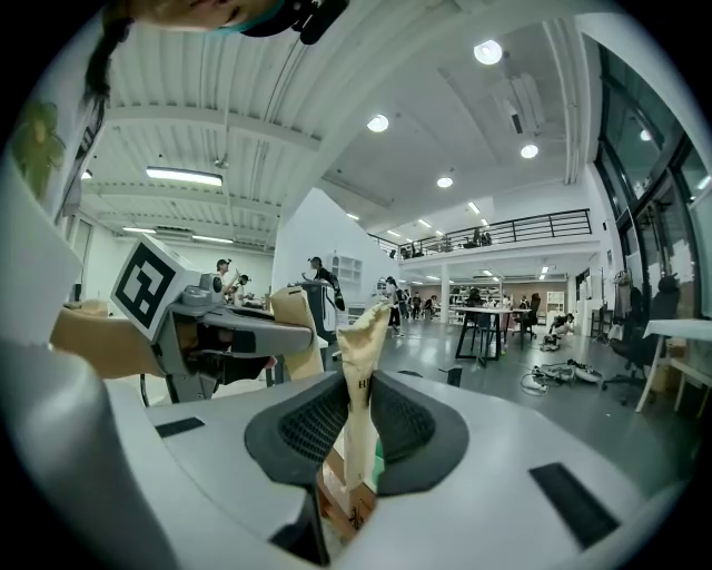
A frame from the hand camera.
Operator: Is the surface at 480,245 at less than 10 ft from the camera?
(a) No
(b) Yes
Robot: a
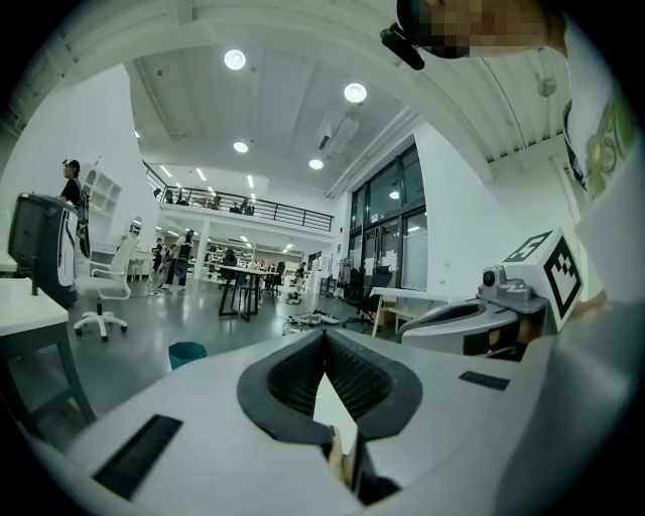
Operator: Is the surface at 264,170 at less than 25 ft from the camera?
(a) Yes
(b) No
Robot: a
